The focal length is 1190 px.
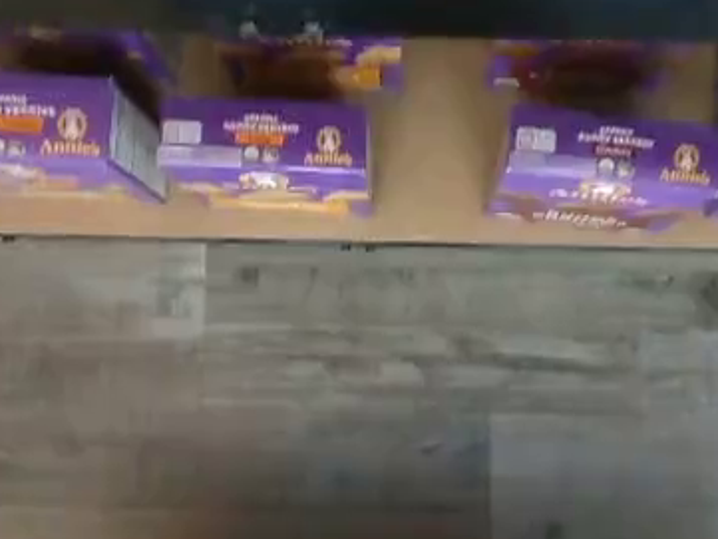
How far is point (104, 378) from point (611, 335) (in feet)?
1.438

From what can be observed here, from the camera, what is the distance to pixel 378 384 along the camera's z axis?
1.032m

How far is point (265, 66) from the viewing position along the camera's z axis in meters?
0.922

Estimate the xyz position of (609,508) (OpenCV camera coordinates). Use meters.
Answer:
(0.210, 0.199, 1.014)

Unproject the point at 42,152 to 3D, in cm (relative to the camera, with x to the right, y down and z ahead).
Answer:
(-20.8, -7.7, 78.9)

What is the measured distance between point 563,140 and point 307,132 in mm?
167

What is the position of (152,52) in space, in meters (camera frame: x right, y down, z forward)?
(-0.151, -0.159, 0.873)

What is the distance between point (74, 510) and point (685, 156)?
1.945ft

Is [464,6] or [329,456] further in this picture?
[329,456]

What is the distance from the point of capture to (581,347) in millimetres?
1027

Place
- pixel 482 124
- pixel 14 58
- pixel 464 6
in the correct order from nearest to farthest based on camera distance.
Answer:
1. pixel 464 6
2. pixel 14 58
3. pixel 482 124

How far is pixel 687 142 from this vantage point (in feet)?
2.523

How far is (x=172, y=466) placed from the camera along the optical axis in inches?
40.72

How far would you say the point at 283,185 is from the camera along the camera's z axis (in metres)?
0.837

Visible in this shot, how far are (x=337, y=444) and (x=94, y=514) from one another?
214 millimetres

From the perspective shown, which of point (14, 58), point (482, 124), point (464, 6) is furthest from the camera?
point (482, 124)

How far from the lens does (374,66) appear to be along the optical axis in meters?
0.916

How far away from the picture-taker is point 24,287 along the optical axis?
41.54 inches

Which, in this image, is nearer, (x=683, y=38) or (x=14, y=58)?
(x=683, y=38)

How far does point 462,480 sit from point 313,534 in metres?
0.134

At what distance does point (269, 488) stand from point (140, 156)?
12.54 inches

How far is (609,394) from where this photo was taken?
1.022 m

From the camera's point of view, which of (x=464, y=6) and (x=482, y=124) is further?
(x=482, y=124)
